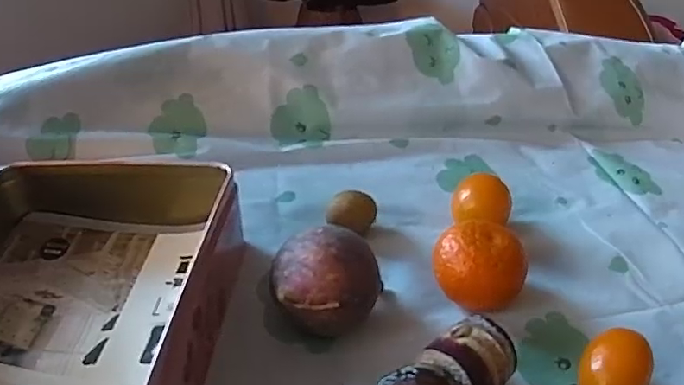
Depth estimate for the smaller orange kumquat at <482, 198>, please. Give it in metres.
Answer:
about 0.27 metres
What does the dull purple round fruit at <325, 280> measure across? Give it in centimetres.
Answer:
about 5 centimetres
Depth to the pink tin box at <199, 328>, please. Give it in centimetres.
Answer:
about 21 centimetres
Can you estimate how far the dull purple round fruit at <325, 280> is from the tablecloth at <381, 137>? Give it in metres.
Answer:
about 0.20 metres
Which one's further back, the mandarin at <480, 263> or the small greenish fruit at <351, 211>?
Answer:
the small greenish fruit
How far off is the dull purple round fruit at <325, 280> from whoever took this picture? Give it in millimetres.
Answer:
about 211 millimetres
